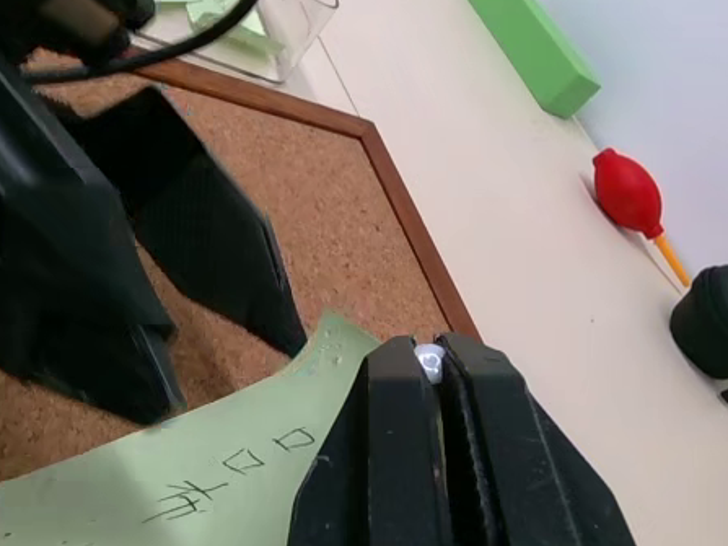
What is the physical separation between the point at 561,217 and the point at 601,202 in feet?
0.297

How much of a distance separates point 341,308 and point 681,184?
16.73 inches

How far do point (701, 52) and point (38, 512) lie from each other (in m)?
0.609

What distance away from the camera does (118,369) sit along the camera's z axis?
0.302ft

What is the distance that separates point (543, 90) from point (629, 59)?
0.094 m

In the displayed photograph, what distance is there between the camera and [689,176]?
554mm

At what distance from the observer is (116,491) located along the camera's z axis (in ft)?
0.465

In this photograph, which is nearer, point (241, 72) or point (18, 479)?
point (18, 479)

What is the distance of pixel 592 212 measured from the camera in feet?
1.749

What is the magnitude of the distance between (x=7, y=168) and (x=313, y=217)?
0.207 m

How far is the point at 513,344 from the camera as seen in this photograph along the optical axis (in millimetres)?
333

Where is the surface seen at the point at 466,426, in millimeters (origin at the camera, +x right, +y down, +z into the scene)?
(12, 18, 72)

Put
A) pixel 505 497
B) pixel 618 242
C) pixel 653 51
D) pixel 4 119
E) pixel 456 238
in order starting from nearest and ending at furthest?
pixel 505 497 < pixel 4 119 < pixel 456 238 < pixel 618 242 < pixel 653 51

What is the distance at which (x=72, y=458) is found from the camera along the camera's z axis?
149mm

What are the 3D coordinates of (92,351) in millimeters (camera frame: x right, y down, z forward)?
(-40, 11, 92)

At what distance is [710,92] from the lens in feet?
1.803

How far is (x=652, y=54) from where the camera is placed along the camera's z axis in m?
0.591

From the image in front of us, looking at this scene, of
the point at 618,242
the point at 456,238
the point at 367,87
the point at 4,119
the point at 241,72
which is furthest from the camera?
the point at 618,242

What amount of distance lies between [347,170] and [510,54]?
359 mm

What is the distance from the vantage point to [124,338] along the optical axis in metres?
0.088

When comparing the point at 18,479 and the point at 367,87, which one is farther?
the point at 367,87

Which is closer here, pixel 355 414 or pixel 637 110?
pixel 355 414

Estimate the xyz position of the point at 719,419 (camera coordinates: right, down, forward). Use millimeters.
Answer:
(248, 103, 439)
